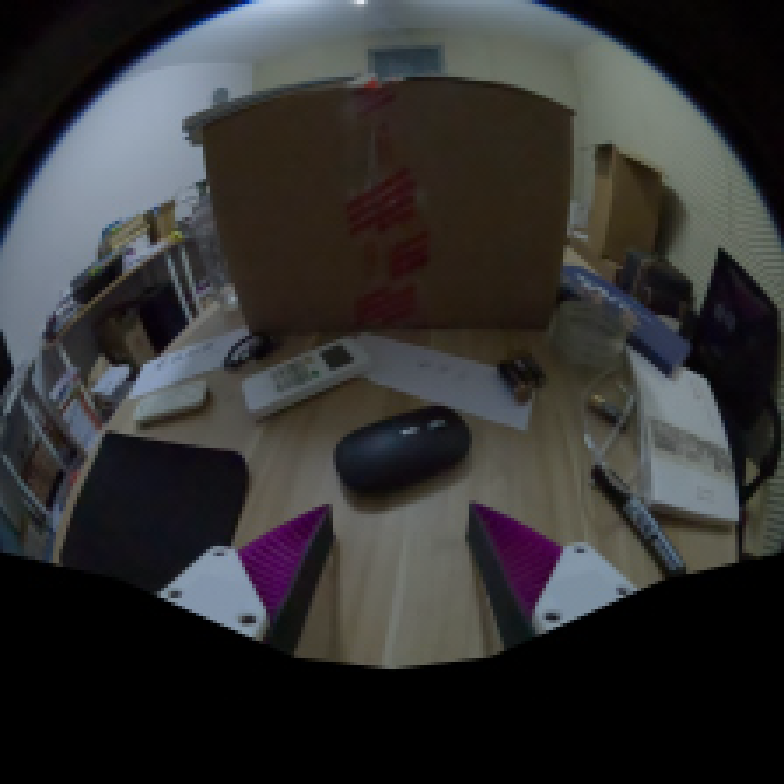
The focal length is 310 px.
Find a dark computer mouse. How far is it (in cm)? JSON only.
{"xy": [404, 449], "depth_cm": 20.9}
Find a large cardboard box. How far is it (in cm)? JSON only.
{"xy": [411, 201], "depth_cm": 26.0}
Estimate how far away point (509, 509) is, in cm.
19.9
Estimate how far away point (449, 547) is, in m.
0.182
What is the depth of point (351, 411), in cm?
27.9
